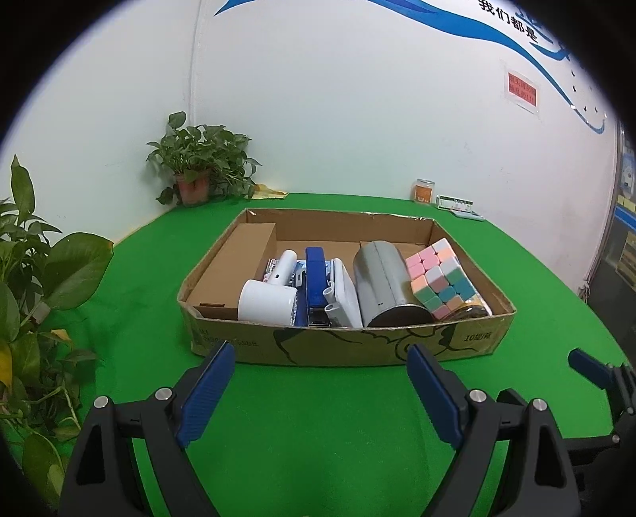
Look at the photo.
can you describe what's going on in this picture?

an open cardboard box full of assorted items sits on a green surface, with dark gripper arms in front of it. there are leafy plants on the left and at the back, and a white wall with blue wave graphics behind.

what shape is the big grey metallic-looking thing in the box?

it's roughly a cylinder.

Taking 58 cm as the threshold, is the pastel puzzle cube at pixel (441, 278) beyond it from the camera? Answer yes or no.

no

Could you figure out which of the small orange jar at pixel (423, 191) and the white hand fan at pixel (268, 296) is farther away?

small orange jar

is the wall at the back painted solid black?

no, it's mostly white with some blue decoration.

